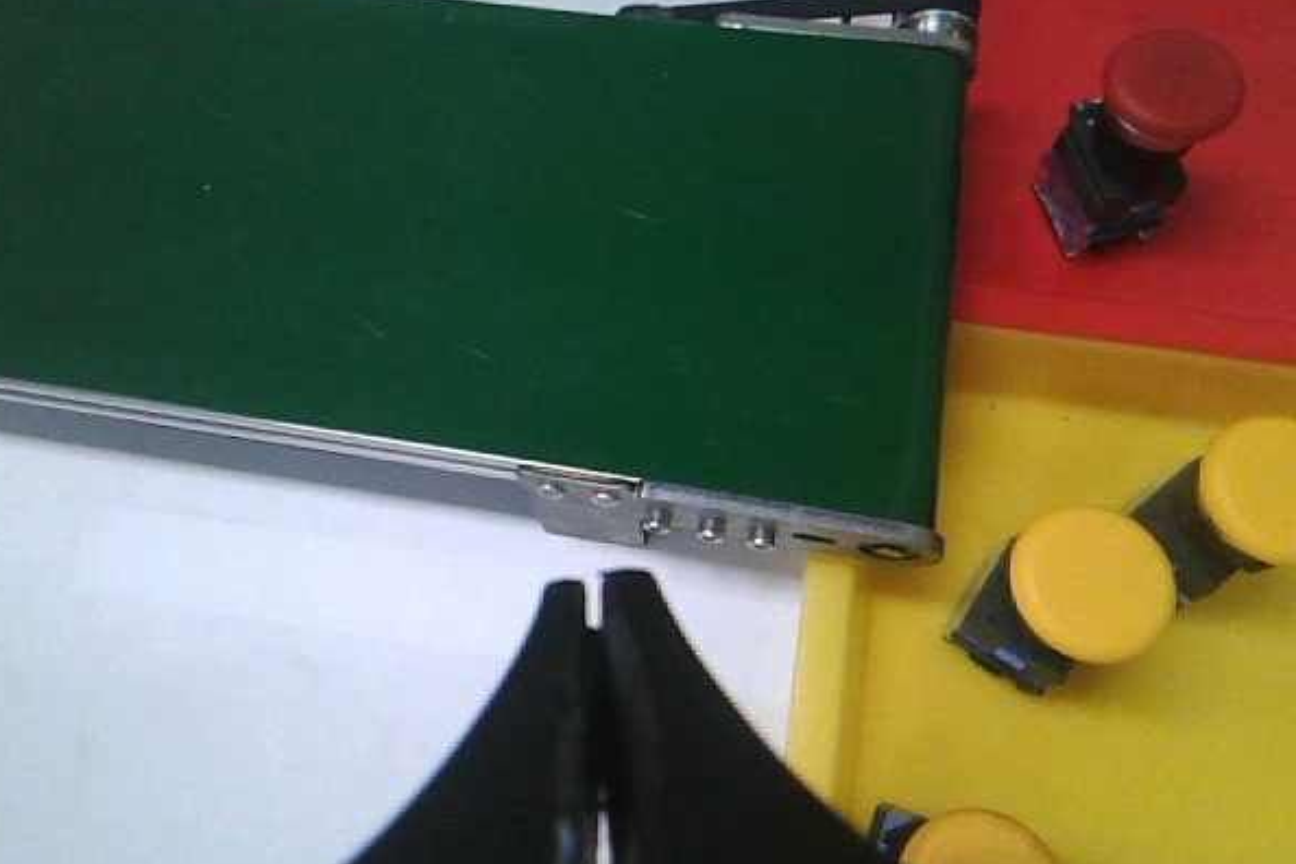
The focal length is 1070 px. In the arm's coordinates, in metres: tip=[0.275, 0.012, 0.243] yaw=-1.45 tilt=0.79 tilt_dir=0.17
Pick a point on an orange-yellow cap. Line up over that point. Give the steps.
Orange-yellow cap: at (974, 856)
Where the gripper would land: (660, 794)
Gap right in the picture ≈ 0.071 m
Gap up in the picture ≈ -0.019 m
Picture right, in the arm's axes = (cos(yaw), sin(yaw)) = (cos(-1.45), sin(-1.45)) = (0.121, -0.993)
Picture up, in the arm's axes = (-sin(yaw), cos(yaw)) = (0.993, 0.121)
Move = gap right · picture right + gap up · picture up = 0.071 · (0.121, -0.993) + (-0.019) · (0.993, 0.121) = (-0.010, -0.073) m
New position = tip + move = (0.275, 0.012) + (-0.010, -0.073) = (0.265, -0.061) m
Length of the move = √((-0.010)² + (-0.073)²) = 0.074 m
Lined up to begin with (within 0.02 m)? 0.074 ≥ 0.02, so no
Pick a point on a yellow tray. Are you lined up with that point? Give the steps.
Yellow tray: at (1153, 769)
Where the gripper would land: (660, 794)
Gap right in the picture ≈ 0.143 m
Gap up in the picture ≈ 0.004 m
Picture right, in the arm's axes = (cos(yaw), sin(yaw)) = (cos(-1.45), sin(-1.45)) = (0.121, -0.993)
Picture up, in the arm's axes = (-sin(yaw), cos(yaw)) = (0.993, 0.121)
Move = gap right · picture right + gap up · picture up = 0.143 · (0.121, -0.993) + 0.004 · (0.993, 0.121) = (0.021, -0.142) m
New position = tip + move = (0.275, 0.012) + (0.021, -0.142) = (0.296, -0.130) m
Length of the move = √(0.021² + (-0.142)²) = 0.144 m
Lined up (within 0.02 m)? 0.144 ≥ 0.02, so no
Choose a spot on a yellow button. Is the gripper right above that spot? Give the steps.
Yellow button: at (1089, 572)
Where the gripper would land: (660, 794)
Gap right in the picture ≈ 0.108 m
Gap up in the picture ≈ 0.043 m
Picture right, in the arm's axes = (cos(yaw), sin(yaw)) = (cos(-1.45), sin(-1.45)) = (0.121, -0.993)
Picture up, in the arm's axes = (-sin(yaw), cos(yaw)) = (0.993, 0.121)
Move = gap right · picture right + gap up · picture up = 0.108 · (0.121, -0.993) + 0.043 · (0.993, 0.121) = (0.056, -0.102) m
New position = tip + move = (0.275, 0.012) + (0.056, -0.102) = (0.331, -0.090) m
Length of the move = √(0.056² + (-0.102)²) = 0.116 m
Lined up (within 0.02 m)? 0.116 ≥ 0.02, so no
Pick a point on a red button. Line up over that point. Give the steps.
Red button: at (1172, 86)
Where the gripper would land: (660, 794)
Gap right in the picture ≈ 0.155 m
Gap up in the picture ≈ 0.181 m
Picture right, in the arm's axes = (cos(yaw), sin(yaw)) = (cos(-1.45), sin(-1.45)) = (0.121, -0.993)
Picture up, in the arm's axes = (-sin(yaw), cos(yaw)) = (0.993, 0.121)
Move = gap right · picture right + gap up · picture up = 0.155 · (0.121, -0.993) + 0.181 · (0.993, 0.121) = (0.198, -0.132) m
New position = tip + move = (0.275, 0.012) + (0.198, -0.132) = (0.473, -0.120) m
Length of the move = √(0.198² + (-0.132)²) = 0.238 m
Lined up to begin with (within 0.02 m)? 0.238 ≥ 0.02, so no
